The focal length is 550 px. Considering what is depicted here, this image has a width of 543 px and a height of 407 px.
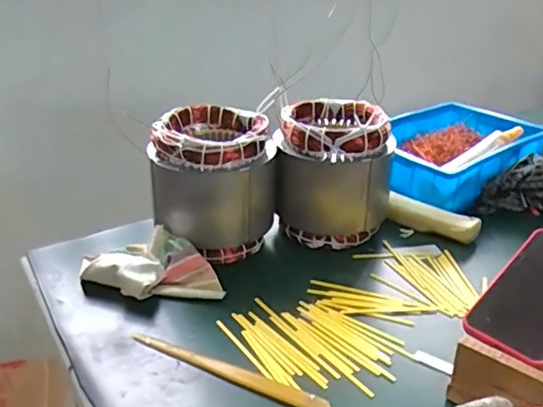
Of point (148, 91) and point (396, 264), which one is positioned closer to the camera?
point (396, 264)

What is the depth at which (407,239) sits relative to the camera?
0.746 metres

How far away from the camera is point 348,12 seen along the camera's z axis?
4.466 ft

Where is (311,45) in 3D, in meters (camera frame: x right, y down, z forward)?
(0.104, -0.405, 1.415)

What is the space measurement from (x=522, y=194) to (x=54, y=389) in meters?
0.873

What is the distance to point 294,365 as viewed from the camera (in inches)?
21.09

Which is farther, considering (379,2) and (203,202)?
(379,2)

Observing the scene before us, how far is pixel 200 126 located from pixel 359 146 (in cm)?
21.5

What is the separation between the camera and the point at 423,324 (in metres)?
0.597

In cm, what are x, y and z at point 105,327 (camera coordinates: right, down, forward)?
(-17.6, 13.2, 58.5)

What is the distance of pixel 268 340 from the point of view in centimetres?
56.5

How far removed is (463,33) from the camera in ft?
5.126

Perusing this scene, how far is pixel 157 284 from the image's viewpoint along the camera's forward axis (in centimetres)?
62.0

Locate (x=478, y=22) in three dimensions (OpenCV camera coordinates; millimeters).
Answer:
(585, -512, 1559)

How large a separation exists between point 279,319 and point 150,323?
138 mm

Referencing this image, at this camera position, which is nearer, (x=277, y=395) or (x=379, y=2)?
(x=277, y=395)

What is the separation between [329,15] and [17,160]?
86.6 centimetres

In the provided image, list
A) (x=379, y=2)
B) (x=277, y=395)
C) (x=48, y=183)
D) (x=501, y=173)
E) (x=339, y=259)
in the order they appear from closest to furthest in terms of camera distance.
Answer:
(x=277, y=395), (x=339, y=259), (x=501, y=173), (x=48, y=183), (x=379, y=2)

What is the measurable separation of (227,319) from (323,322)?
0.103m

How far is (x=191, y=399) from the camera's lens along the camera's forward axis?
1.636 feet

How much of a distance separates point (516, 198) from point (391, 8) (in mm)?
841

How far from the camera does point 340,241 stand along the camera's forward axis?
709mm

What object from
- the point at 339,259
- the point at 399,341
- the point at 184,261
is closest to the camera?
the point at 399,341
